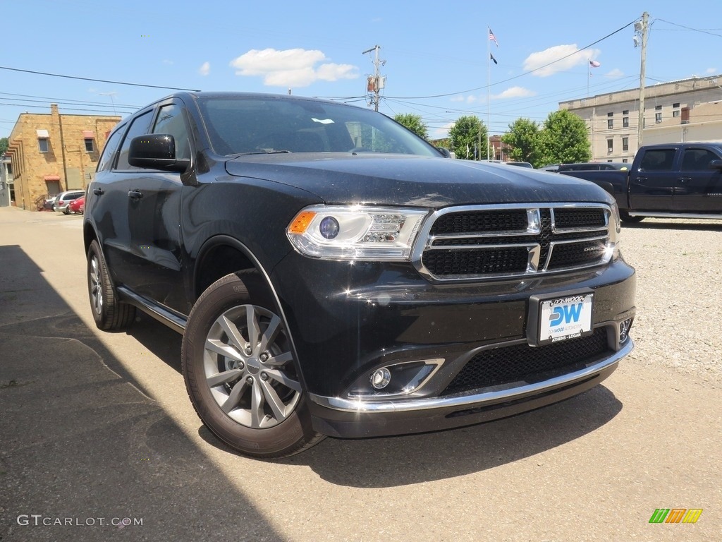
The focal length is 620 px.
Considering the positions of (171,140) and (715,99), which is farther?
(715,99)

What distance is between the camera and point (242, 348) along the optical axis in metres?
2.72

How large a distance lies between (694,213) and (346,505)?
12715mm

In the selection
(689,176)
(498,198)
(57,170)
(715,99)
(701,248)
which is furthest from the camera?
(715,99)

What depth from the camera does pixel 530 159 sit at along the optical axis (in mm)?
67438

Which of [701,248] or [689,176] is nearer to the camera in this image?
[701,248]

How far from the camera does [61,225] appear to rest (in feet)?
84.9

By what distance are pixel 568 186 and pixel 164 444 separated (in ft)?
7.43

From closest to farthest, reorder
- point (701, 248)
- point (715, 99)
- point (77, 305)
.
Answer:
point (77, 305) → point (701, 248) → point (715, 99)

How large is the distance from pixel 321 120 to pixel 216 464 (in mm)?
2135

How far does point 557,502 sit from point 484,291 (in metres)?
0.88

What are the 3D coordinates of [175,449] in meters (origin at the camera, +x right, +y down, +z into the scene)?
(-0.88, 0.84, 2.92)

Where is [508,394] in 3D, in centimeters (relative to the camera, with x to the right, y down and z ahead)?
(57, 48, 241)

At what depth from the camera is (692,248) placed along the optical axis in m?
9.73

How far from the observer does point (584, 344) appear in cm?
284

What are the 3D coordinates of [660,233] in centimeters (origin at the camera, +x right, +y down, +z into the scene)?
(600, -76, 1238)

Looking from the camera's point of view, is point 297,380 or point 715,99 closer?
point 297,380

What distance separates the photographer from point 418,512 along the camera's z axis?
7.74ft

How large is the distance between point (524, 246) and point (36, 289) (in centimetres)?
707

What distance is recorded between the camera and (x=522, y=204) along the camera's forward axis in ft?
8.26

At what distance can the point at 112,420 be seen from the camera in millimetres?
3289

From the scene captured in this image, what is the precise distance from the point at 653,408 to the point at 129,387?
3.08 metres

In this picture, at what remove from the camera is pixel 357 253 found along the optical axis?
228 cm
